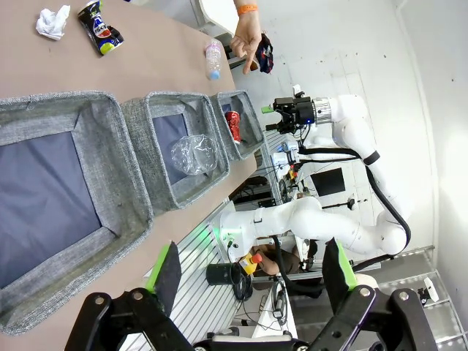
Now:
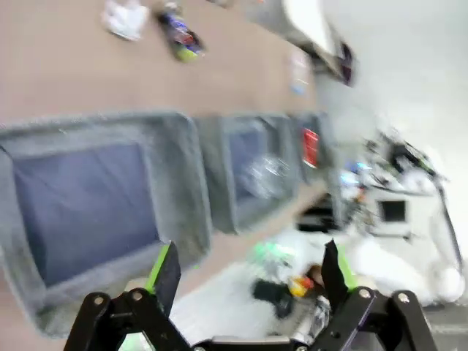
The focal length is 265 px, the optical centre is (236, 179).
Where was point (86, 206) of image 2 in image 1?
[27, 197]
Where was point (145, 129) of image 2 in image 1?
[73, 117]
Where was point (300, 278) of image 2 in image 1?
[250, 256]
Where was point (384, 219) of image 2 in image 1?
[322, 192]
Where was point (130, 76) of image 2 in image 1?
[55, 71]
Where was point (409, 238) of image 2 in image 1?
[349, 204]
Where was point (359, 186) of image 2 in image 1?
[289, 162]
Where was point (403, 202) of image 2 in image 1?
[338, 170]
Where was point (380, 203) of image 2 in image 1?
[316, 178]
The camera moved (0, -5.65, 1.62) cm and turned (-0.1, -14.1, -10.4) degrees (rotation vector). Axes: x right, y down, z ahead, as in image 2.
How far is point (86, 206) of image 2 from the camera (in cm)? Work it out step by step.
Same point in image 1: (27, 197)
Lens distortion: too large to triangulate
Depth ≈ 31.7 cm
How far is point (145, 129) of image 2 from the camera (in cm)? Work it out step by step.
Same point in image 1: (73, 117)
Lens distortion: too large to triangulate
Depth ≈ 38.6 cm
